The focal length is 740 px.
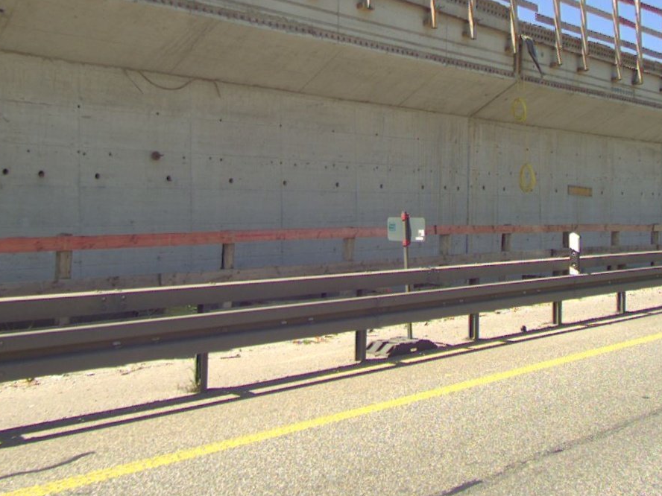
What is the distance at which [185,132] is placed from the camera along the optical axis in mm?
10593

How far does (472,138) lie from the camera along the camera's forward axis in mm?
15473

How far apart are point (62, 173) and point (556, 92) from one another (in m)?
10.8

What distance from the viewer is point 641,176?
21.0 metres

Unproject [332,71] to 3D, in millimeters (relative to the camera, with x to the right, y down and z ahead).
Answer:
(12, -2754, 11922)

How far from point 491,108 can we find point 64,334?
10540 millimetres

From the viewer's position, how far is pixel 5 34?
8.44 metres

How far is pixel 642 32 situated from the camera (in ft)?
59.4

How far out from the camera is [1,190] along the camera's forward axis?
874 cm

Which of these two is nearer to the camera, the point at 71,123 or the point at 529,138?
the point at 71,123

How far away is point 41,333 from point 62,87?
3351mm

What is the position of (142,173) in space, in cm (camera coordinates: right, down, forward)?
(-264, -100, 1014)

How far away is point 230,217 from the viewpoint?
36.8 ft

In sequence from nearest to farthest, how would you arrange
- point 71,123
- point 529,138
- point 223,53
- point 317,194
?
point 71,123 → point 223,53 → point 317,194 → point 529,138

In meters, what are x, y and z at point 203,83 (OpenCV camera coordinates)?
(-1.91, -2.36, 10.78)

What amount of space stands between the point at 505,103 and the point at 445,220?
2.77 metres

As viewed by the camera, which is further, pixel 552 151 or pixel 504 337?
pixel 552 151

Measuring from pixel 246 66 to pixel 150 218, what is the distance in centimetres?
264

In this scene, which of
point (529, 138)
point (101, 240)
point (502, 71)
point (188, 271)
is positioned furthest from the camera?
point (529, 138)

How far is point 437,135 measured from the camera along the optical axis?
14678mm

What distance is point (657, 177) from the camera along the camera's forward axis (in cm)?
2168

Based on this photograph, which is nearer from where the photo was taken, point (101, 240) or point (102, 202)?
point (101, 240)

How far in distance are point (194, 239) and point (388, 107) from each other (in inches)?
238
